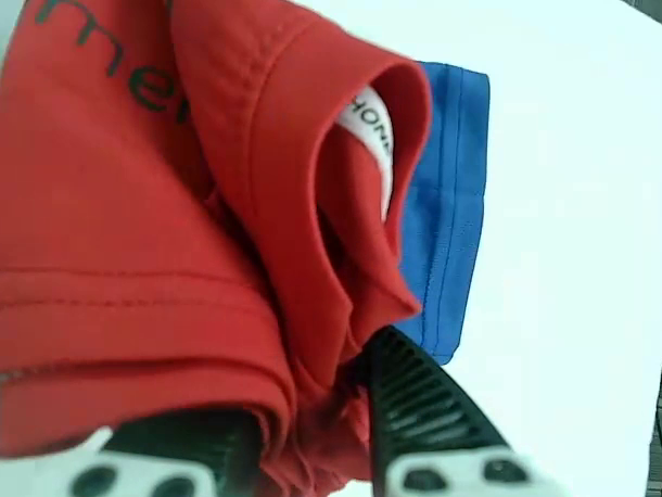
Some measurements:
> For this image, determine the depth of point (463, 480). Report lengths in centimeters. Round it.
7 cm.
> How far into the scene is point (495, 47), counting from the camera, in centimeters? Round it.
Around 31 cm.
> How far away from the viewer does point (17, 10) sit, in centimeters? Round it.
Depth: 22 cm.
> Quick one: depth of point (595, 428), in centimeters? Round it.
Close to 34 cm.
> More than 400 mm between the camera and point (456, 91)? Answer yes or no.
no
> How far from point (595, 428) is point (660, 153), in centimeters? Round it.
The distance is about 21 cm.
